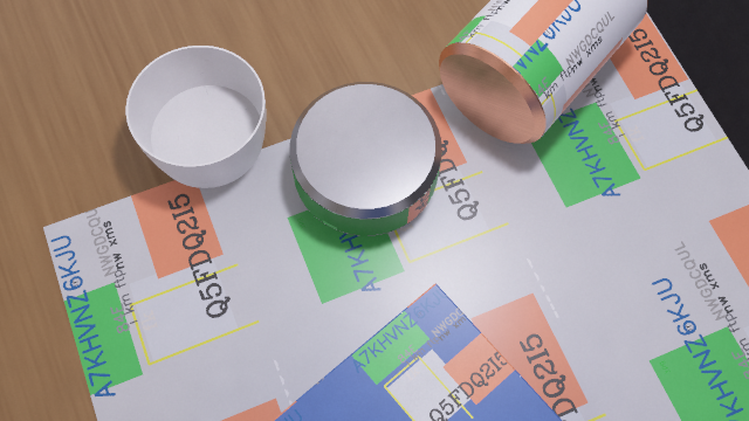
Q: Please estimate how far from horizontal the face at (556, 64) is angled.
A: 38°.
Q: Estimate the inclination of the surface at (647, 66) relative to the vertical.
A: 90°.
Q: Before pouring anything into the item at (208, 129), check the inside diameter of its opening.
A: 7.4 cm.
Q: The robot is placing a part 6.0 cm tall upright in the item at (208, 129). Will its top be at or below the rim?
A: No.
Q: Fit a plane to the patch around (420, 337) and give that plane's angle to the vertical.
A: 90°.
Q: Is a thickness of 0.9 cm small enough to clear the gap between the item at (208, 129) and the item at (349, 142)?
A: Yes.
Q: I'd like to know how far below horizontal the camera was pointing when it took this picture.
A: 68°.
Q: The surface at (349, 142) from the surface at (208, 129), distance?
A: 9.2 cm.
